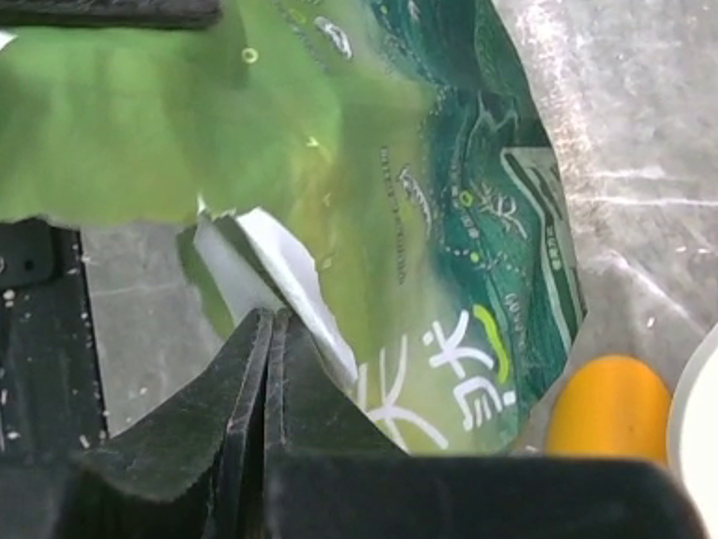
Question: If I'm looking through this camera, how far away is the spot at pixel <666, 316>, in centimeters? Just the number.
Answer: 33.4

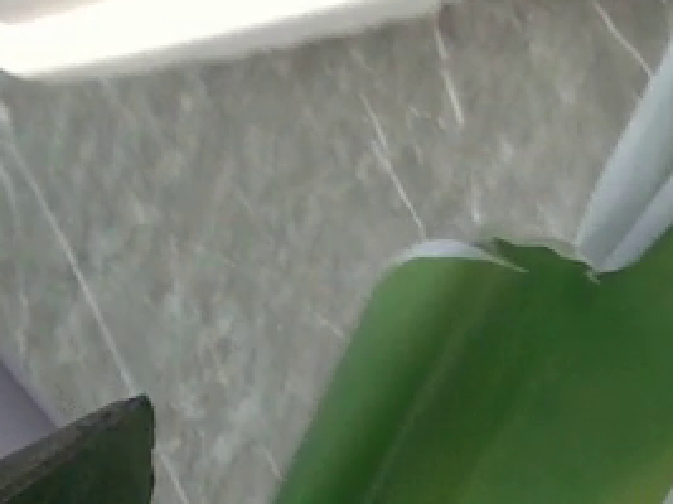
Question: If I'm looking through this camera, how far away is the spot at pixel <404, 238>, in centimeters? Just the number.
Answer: 45.9

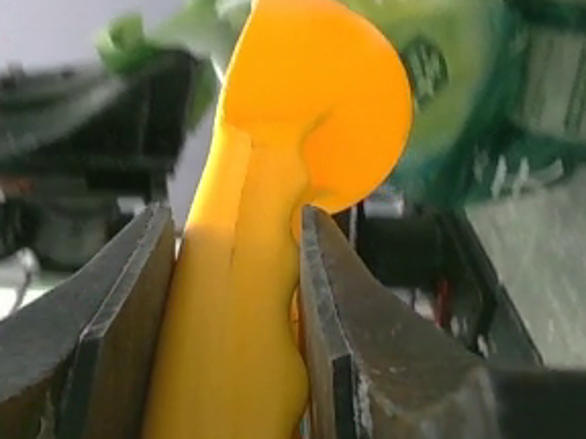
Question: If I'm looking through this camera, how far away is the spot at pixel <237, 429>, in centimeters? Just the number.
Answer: 11.2

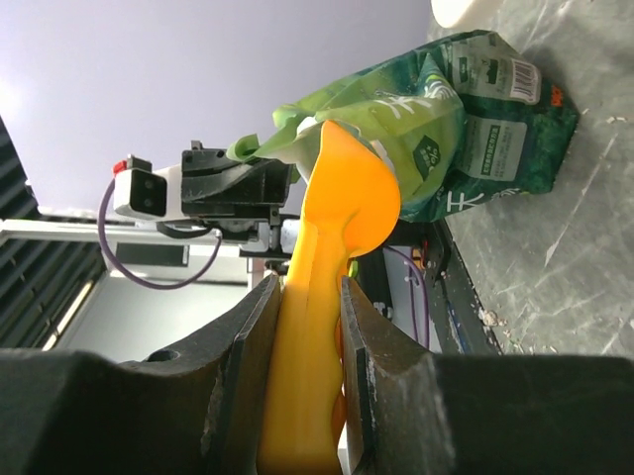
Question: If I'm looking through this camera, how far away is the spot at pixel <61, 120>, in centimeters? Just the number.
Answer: 81.5

